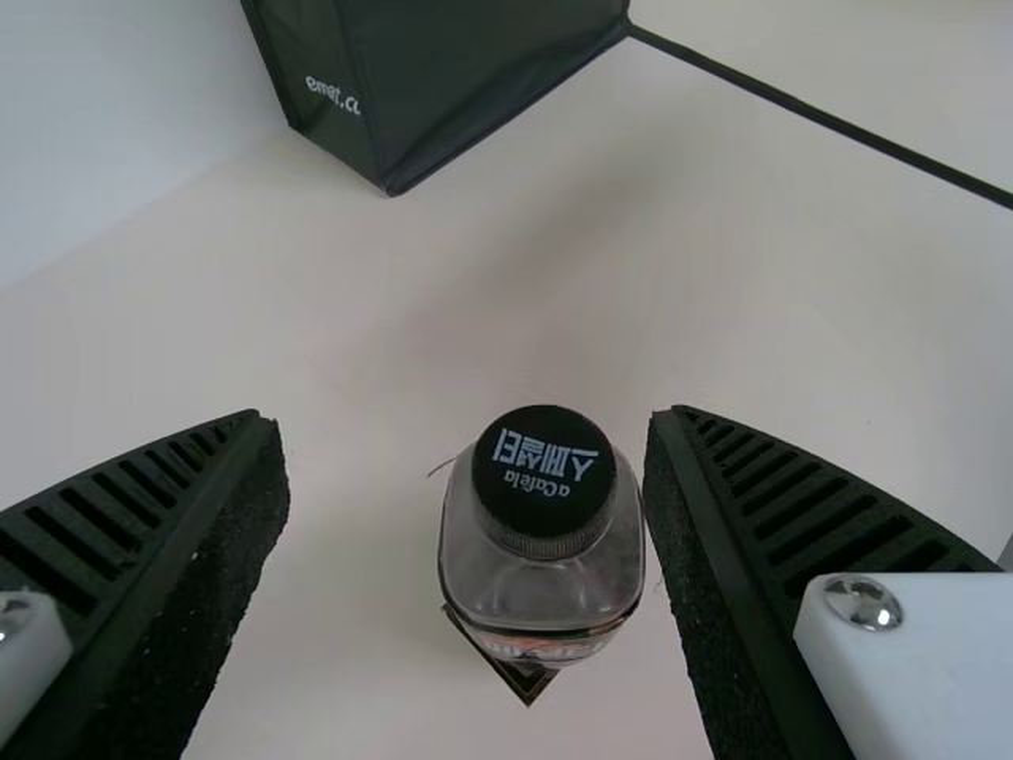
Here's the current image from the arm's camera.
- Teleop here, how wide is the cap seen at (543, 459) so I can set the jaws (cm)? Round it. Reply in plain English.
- From the image, the width of the cap seen at (543, 459) is estimated at 4 cm.
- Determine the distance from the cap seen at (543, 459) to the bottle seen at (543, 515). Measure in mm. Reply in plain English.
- As the crow flies, the cap seen at (543, 459) to the bottle seen at (543, 515) is 15 mm.
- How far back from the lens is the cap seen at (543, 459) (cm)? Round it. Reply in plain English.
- The cap seen at (543, 459) appears at a camera distance of 16 cm.
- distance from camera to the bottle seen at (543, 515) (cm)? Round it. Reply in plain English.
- From where the picture was taken, the bottle seen at (543, 515) is about 16 cm away.
